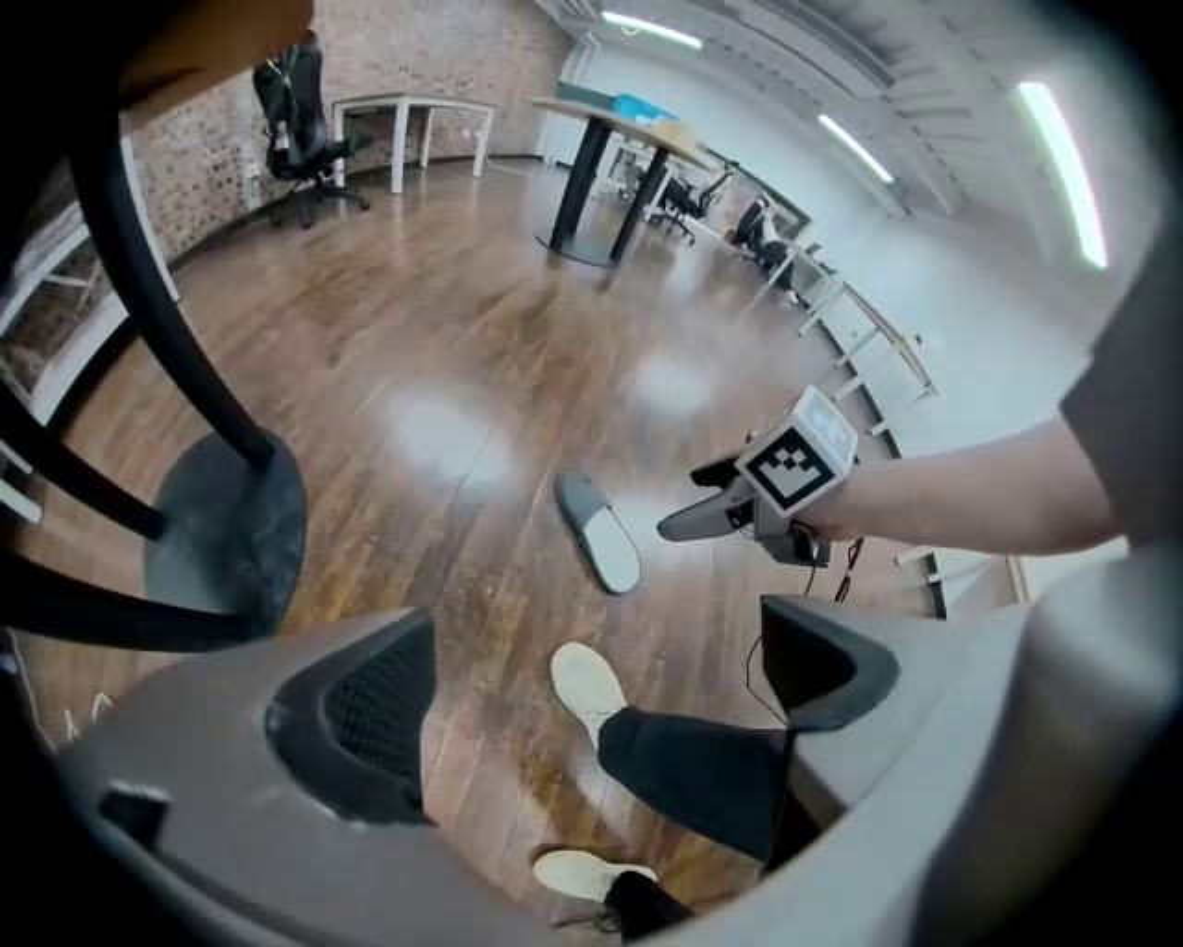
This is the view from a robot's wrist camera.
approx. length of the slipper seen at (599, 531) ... 333mm.
